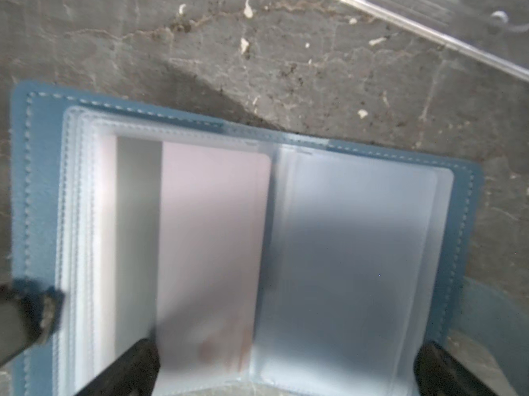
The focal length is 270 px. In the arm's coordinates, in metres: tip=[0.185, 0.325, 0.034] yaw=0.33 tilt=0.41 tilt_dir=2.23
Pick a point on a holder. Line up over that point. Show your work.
Holder: pixel (34, 192)
Spot straight below the gripper: (290, 329)
Gap right in the picture ~ -0.071 m
Gap up in the picture ~ 0.054 m
Picture right, in the arm's axes = (cos(yaw), sin(yaw)) = (cos(0.33), sin(0.33)) = (0.946, 0.324)
Picture up, in the arm's axes = (-sin(yaw), cos(yaw)) = (-0.324, 0.946)
Move = gap right * picture right + gap up * picture up = -0.071 * (0.946, 0.324) + 0.054 * (-0.324, 0.946) = (-0.085, 0.028) m
Target = tip + move = (0.185, 0.325) + (-0.085, 0.028) = (0.100, 0.353) m
Length of the move = sqrt((-0.085)**2 + 0.028**2) = 0.089 m
Lined up to begin with (within 0.02 m)? 0.089 >= 0.02, so no
